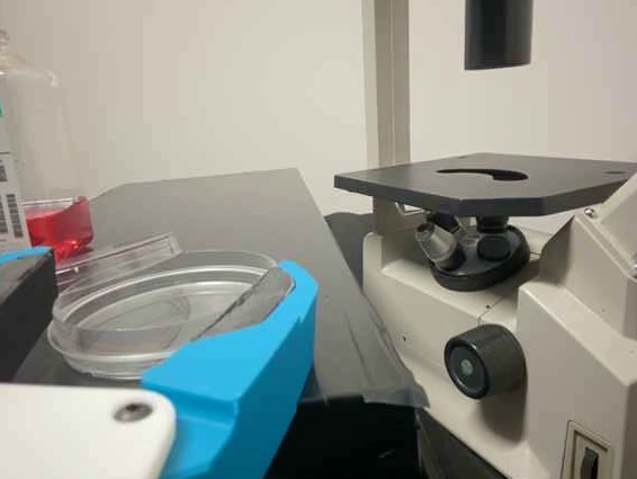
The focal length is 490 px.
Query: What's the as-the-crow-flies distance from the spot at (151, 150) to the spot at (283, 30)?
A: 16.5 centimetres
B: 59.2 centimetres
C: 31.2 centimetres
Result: C
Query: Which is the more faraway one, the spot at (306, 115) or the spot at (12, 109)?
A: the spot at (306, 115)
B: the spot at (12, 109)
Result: A
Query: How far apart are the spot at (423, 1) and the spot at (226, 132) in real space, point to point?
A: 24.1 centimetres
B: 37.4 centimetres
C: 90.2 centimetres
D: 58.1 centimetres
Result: B
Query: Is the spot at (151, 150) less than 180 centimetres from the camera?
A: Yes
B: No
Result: A
